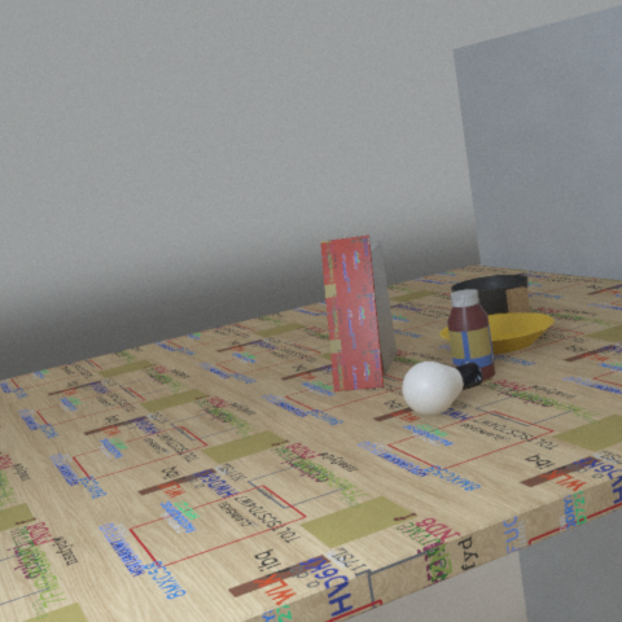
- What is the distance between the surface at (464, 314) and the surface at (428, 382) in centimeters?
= 13.8
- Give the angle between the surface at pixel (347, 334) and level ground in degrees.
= 73
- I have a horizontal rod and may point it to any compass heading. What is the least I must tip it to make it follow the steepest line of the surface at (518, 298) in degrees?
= 90
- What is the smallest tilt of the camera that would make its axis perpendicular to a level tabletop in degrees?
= 79
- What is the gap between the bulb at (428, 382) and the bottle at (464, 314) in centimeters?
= 5.5
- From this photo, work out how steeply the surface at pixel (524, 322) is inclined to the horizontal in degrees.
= 37
